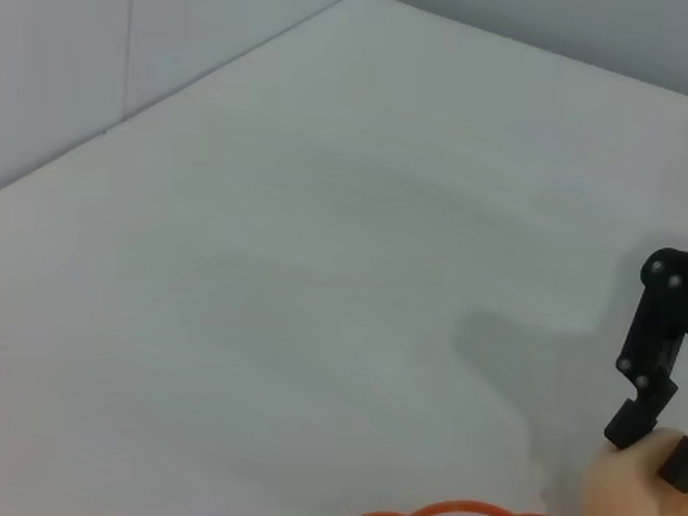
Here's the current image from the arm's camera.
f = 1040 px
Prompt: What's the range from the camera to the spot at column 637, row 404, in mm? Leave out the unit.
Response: 408

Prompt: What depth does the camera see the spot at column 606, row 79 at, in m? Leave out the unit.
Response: 0.846

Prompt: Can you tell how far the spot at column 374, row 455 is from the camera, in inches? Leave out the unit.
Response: 16.9

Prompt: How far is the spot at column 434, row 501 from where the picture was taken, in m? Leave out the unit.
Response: 0.414

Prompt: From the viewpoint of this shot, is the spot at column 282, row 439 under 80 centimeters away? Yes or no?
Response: Yes.

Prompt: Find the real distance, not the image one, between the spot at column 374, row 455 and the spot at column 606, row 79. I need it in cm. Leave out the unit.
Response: 51.3

